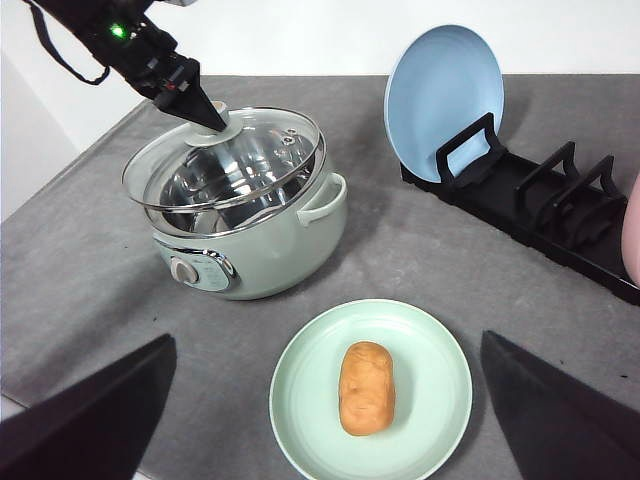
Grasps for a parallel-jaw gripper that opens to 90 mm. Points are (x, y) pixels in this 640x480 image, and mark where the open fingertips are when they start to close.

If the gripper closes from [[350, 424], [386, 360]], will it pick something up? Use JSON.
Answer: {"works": false, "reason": "too_narrow"}

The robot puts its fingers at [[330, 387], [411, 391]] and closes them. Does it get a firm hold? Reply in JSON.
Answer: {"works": true}

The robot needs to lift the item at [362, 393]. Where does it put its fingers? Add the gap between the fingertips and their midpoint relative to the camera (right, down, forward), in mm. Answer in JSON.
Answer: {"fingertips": [[332, 393], [406, 389]], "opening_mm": 73, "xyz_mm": [40, 149, 443]}

